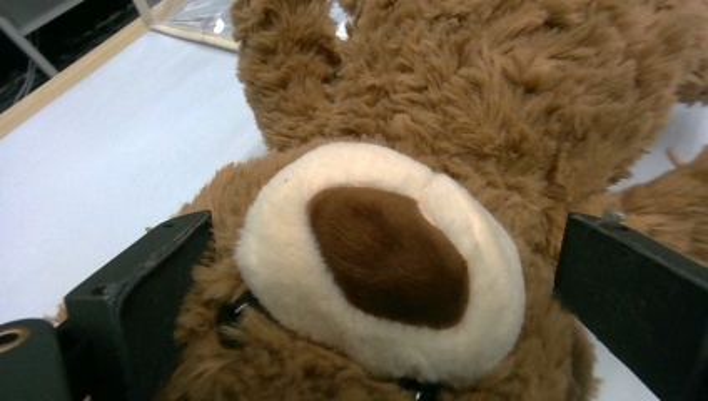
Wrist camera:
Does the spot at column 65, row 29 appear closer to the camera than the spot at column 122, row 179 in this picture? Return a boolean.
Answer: false
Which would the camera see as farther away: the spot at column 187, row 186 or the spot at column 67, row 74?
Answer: the spot at column 67, row 74
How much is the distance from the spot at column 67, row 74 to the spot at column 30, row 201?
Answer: approx. 6.1 inches
